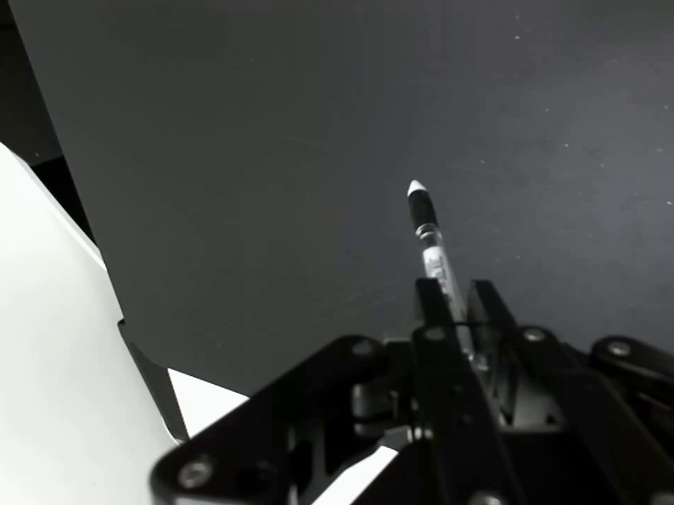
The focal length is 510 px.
[request] Distance of pixel (x=153, y=65) from the lens in millimetres?
[reply] About 557 millimeters.
[request] Tell me the distance from the viewpoint to pixel (x=414, y=134). (in millimetres)
[reply] About 445 millimeters.
[request] Tell me how far into the scene pixel (x=401, y=193) sits, measured from the camera. (in millimetres)
[reply] About 480 millimeters.
[request] Which lies at a shorter distance from the camera: pixel (x=354, y=361) or pixel (x=105, y=427)?
[reply] Pixel (x=354, y=361).
[request] Kindly provide the distance between pixel (x=105, y=427) and pixel (x=123, y=266). (in millimetres)
[reply] About 722 millimeters.
